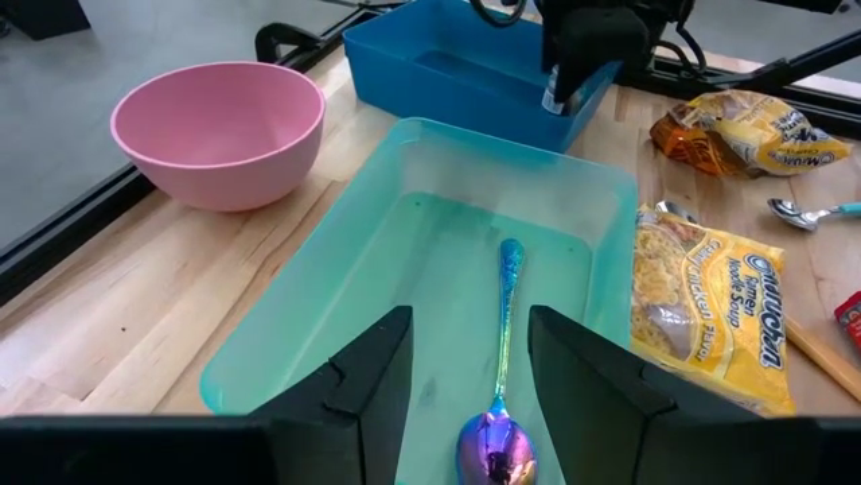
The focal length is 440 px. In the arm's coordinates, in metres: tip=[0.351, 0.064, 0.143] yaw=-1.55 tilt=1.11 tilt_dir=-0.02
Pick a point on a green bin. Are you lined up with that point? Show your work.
Green bin: pixel (405, 271)
Spot straight below the gripper: below the picture
Offset right in the picture ~ -0.020 m
Offset up in the picture ~ 0.149 m
Picture right, in the arm's axes = (cos(yaw), sin(yaw)) = (cos(-1.55), sin(-1.55)) = (0.021, -1.000)
Picture up, in the arm's axes = (-sin(yaw), cos(yaw)) = (1.000, 0.021)
Move = offset right * picture right + offset up * picture up = -0.020 * (0.021, -1.000) + 0.149 * (1.000, 0.021) = (0.149, 0.023) m
New position = tip + move = (0.351, 0.064) + (0.149, 0.023) = (0.500, 0.087) m
Length of the move = sqrt(0.149**2 + 0.023**2) = 0.151 m
Lined up (within 0.02 m)? 0.151 >= 0.02, so no
